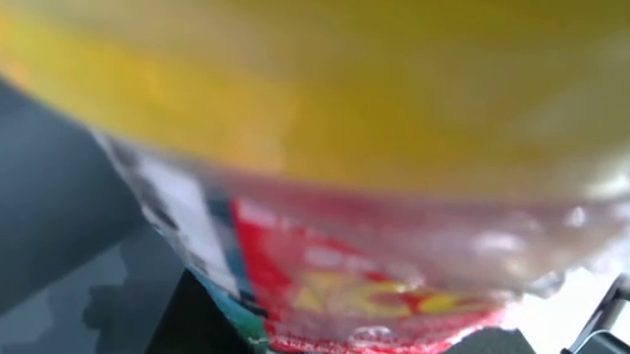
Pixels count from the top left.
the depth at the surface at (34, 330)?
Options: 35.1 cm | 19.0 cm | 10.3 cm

19.0 cm

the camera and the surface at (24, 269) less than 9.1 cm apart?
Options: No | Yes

No

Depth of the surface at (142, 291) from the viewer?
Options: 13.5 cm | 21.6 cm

21.6 cm

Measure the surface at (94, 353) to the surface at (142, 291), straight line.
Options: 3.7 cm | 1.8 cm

3.7 cm

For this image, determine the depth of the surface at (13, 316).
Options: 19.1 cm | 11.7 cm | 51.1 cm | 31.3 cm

19.1 cm

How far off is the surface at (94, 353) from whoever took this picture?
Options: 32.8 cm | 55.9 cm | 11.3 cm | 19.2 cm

19.2 cm

